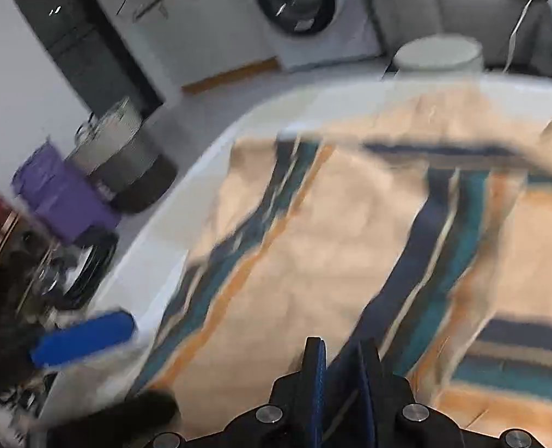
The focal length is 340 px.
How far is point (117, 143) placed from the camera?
1349 mm

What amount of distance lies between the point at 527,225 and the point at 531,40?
1268 millimetres

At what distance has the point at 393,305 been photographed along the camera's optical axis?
0.426 ft

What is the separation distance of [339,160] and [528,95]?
152 millimetres

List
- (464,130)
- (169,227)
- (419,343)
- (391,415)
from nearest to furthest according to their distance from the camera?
(391,415) < (419,343) < (464,130) < (169,227)

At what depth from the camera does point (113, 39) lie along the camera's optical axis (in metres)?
2.361

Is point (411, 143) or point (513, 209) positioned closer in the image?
point (513, 209)

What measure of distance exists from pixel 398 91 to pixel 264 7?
181.7 centimetres

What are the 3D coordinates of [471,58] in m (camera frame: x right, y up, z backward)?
(0.584, 0.556, -0.839)

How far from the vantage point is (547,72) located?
751mm

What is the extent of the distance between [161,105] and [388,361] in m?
3.235

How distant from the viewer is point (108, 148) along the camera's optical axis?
4.403ft

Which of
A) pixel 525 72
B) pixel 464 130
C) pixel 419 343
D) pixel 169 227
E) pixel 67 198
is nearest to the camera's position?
pixel 419 343

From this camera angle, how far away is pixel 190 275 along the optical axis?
0.202 m

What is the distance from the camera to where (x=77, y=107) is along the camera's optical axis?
1.638m

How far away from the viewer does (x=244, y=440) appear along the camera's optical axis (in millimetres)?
63

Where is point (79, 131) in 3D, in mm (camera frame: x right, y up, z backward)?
(-1161, 560, -1658)

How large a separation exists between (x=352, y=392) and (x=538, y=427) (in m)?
0.071

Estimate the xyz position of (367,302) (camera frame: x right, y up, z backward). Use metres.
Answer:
(0.039, -0.034, -0.136)

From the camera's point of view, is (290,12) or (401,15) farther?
(290,12)

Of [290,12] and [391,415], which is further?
[290,12]

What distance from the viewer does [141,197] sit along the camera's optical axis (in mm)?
1563

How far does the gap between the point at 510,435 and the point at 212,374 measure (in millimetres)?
132
